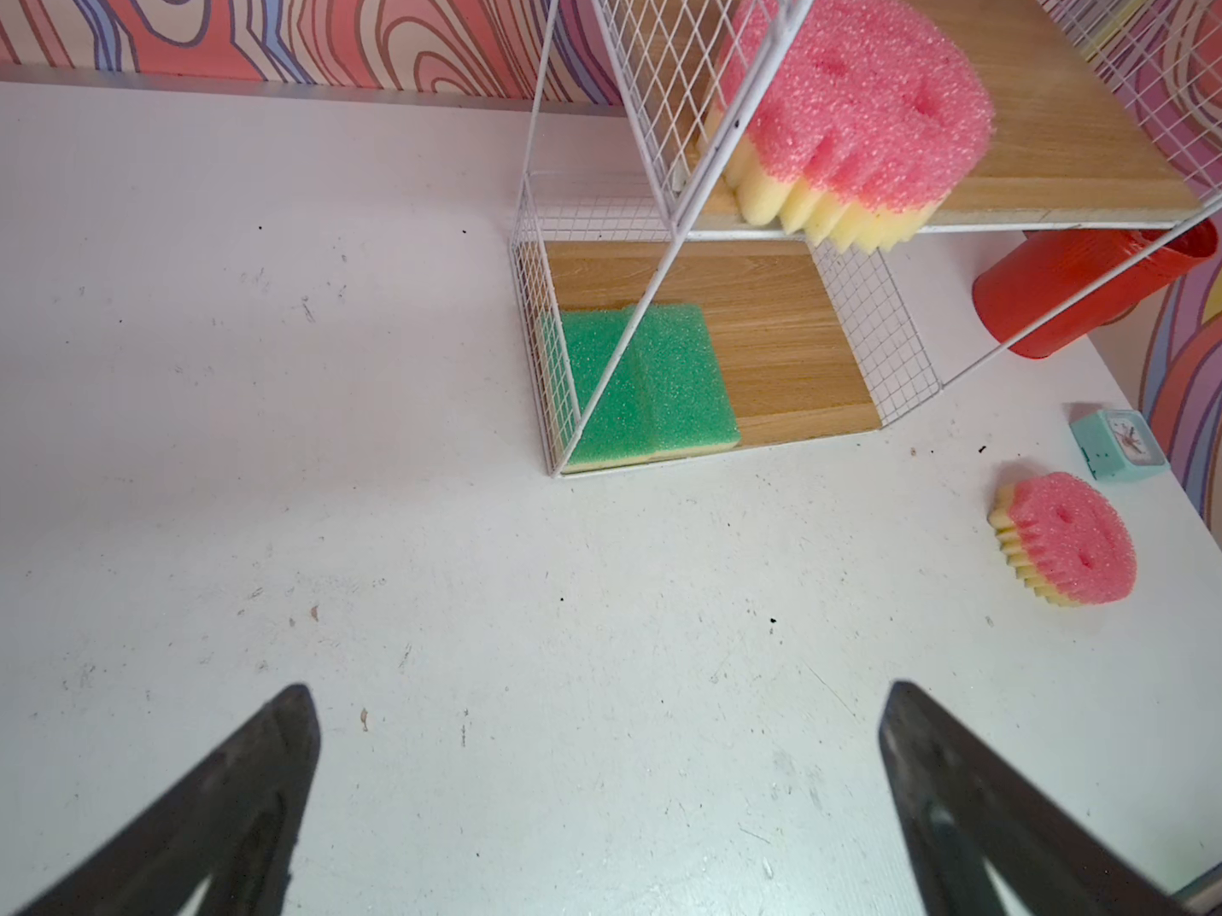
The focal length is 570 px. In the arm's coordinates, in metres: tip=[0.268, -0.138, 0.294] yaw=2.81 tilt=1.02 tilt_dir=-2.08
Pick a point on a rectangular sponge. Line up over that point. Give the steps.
Rectangular sponge: at (663, 412)
Going straight down, the gripper lands at: (460, 738)
Gap right in the image ≈ 0.120 m
Gap up in the image ≈ 0.195 m
Image right, in the arm's axes = (cos(yaw), sin(yaw)) = (cos(2.81), sin(2.81)) = (-0.946, 0.326)
Image up, in the arm's axes = (-sin(yaw), cos(yaw)) = (-0.326, -0.946)
Move = gap right * image right + gap up * image up = 0.120 * (-0.946, 0.326) + 0.195 * (-0.326, -0.946) = (-0.177, -0.145) m
Goal = tip + move = (0.268, -0.138) + (-0.177, -0.145) = (0.091, -0.283) m
Length of the move = sqrt((-0.177)^2 + (-0.145)^2) = 0.229 m
Lined up to begin with (within 0.02 m)? 0.229 >= 0.02, so no
